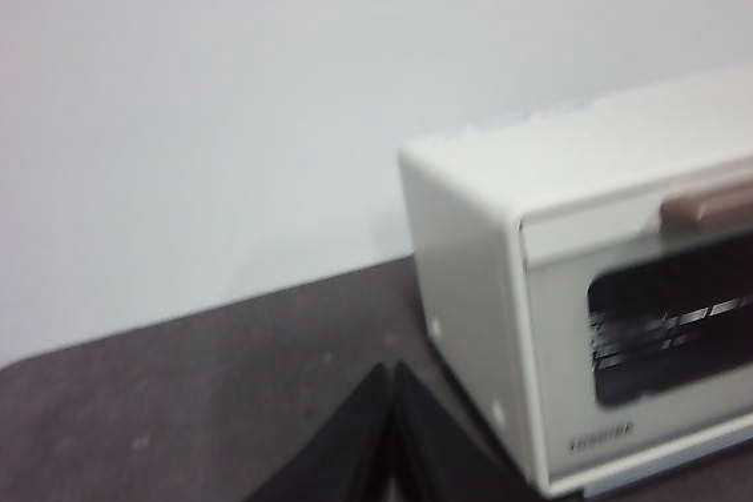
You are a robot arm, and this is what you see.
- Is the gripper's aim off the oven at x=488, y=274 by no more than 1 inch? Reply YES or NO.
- NO
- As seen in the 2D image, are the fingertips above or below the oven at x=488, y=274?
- below
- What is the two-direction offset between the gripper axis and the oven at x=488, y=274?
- right by 5.2 centimeters / down by 6.5 centimeters
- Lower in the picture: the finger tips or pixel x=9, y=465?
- pixel x=9, y=465
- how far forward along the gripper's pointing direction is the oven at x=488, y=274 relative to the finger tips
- 19.4 centimeters
